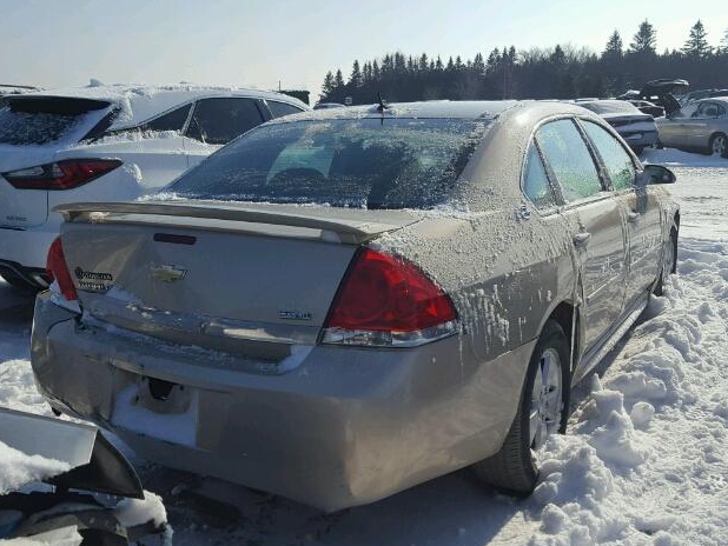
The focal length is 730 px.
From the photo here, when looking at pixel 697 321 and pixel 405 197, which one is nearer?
pixel 405 197

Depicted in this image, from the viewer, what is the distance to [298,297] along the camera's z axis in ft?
7.23

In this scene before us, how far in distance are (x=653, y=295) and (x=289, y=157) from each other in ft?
11.2

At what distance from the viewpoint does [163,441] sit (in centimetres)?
234

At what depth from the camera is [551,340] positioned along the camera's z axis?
2.94 metres

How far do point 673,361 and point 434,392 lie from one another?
2.50 m

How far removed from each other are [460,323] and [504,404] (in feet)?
1.44

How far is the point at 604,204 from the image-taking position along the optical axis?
12.3ft

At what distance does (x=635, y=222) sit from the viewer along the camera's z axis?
421cm

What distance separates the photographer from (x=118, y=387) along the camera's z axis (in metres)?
2.44

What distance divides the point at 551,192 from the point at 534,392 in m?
0.89

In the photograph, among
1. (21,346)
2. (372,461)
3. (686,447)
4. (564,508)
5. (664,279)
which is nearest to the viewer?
(372,461)

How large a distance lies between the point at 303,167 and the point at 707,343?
122 inches

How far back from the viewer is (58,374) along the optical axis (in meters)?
2.59

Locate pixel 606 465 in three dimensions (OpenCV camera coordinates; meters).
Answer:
(1.02, 0.81, 3.10)

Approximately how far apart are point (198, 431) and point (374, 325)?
64cm

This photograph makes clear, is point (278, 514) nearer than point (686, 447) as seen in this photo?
Yes

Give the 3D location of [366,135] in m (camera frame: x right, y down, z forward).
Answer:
(0.01, -0.61, 3.28)

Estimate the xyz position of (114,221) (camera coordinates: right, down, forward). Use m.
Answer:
(-0.87, -0.18, 2.57)

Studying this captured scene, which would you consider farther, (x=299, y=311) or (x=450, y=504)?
(x=450, y=504)

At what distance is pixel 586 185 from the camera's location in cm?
367

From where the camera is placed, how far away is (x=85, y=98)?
5.17m

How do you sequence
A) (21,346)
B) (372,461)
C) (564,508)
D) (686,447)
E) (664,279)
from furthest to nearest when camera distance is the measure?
(664,279)
(21,346)
(686,447)
(564,508)
(372,461)
